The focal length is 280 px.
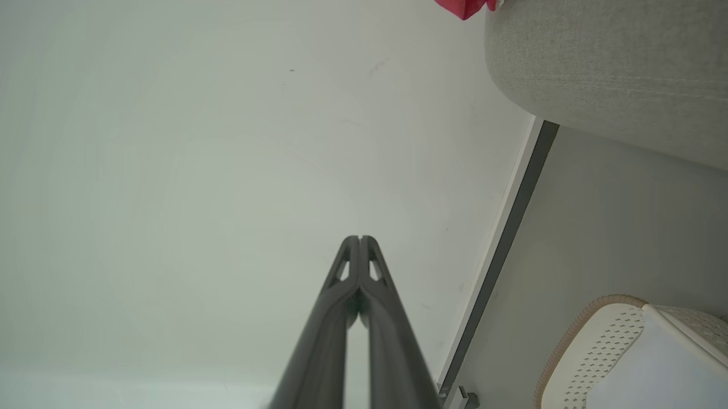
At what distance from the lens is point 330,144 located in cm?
61.0

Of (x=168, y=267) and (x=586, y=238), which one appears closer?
(x=586, y=238)

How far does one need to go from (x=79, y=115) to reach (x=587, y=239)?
1.056 meters

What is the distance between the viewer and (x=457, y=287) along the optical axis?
84.1cm

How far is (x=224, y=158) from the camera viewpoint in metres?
0.608

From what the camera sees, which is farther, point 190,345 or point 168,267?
point 190,345

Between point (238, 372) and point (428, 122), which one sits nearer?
point (428, 122)

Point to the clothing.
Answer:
[463,7]

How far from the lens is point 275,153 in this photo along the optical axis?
24.08 inches

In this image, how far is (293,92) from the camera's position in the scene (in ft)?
1.821

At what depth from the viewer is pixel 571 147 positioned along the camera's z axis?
0.593m

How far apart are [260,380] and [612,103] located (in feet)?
3.883

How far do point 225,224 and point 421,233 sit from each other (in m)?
0.497

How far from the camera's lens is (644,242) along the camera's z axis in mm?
432

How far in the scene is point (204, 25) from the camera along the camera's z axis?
19.18 inches

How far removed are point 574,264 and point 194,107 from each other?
2.775ft

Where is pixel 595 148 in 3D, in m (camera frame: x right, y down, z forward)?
(0.458, -0.153, 0.532)

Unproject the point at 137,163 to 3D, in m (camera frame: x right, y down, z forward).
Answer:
(-0.496, -0.136, 0.594)
